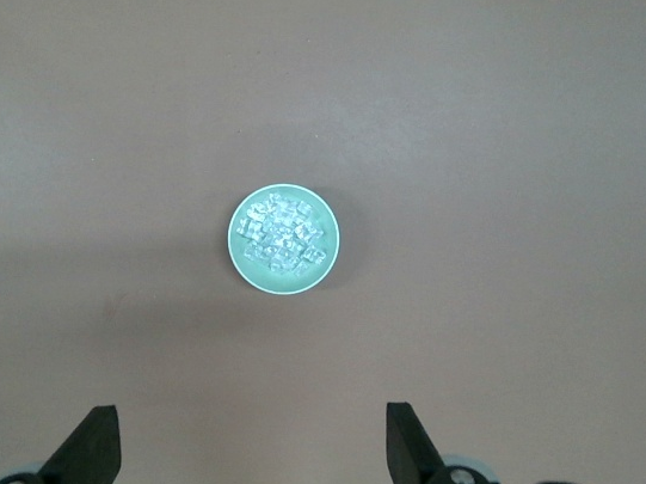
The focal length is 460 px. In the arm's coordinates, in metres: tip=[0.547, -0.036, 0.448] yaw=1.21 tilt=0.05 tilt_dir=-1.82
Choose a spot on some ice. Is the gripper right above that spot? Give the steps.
Ice: at (283, 237)
Spot straight below the gripper: (289, 250)
Offset right in the image ~ -0.009 m
Offset up in the image ~ 0.017 m
Image right, in the arm's axes = (cos(yaw), sin(yaw)) = (cos(1.21), sin(1.21)) = (0.353, 0.936)
Image up, in the arm's axes = (-sin(yaw), cos(yaw)) = (-0.936, 0.353)
Move = offset right * image right + offset up * image up = -0.009 * (0.353, 0.936) + 0.017 * (-0.936, 0.353) = (-0.019, -0.002) m
Goal = tip + move = (0.547, -0.036) + (-0.019, -0.002) = (0.528, -0.038) m
Distance to move = sqrt((-0.019)**2 + (-0.002)**2) = 0.019 m
Lined up (within 0.02 m)? 0.019 < 0.02, so yes
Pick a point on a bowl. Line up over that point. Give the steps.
Bowl: at (239, 256)
Spot straight below the gripper: (289, 250)
Offset right in the image ~ -0.063 m
Offset up in the image ~ -0.006 m
Image right, in the arm's axes = (cos(yaw), sin(yaw)) = (cos(1.21), sin(1.21)) = (0.353, 0.936)
Image up, in the arm's axes = (-sin(yaw), cos(yaw)) = (-0.936, 0.353)
Move = offset right * image right + offset up * image up = -0.063 * (0.353, 0.936) + (-0.006) * (-0.936, 0.353) = (-0.017, -0.061) m
Goal = tip + move = (0.547, -0.036) + (-0.017, -0.061) = (0.530, -0.097) m
Distance to move = sqrt((-0.017)**2 + (-0.061)**2) = 0.063 m
Lined up to begin with (within 0.02 m)? 0.063 >= 0.02, so no
